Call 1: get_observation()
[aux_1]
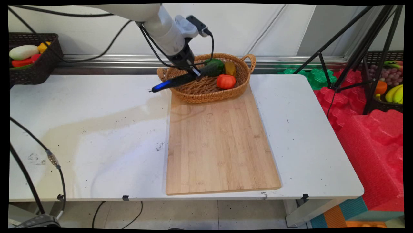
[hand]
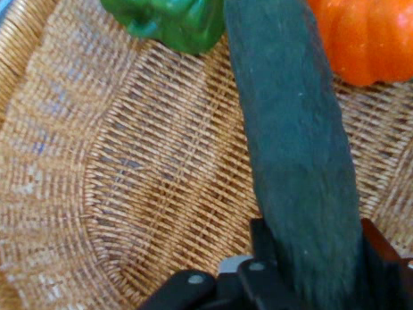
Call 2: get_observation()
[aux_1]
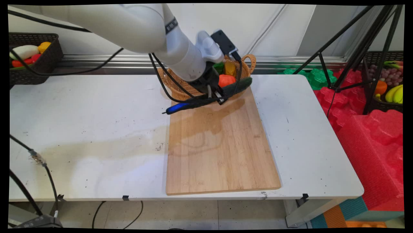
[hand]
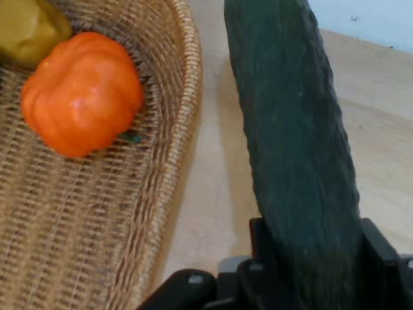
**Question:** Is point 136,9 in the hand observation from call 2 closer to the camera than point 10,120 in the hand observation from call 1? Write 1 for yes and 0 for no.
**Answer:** 0

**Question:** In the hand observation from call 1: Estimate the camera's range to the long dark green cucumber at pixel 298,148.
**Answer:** 0.162 metres

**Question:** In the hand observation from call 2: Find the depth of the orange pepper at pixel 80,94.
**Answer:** 0.329 metres

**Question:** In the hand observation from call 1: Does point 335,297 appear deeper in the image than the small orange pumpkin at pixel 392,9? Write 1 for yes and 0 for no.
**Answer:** 0

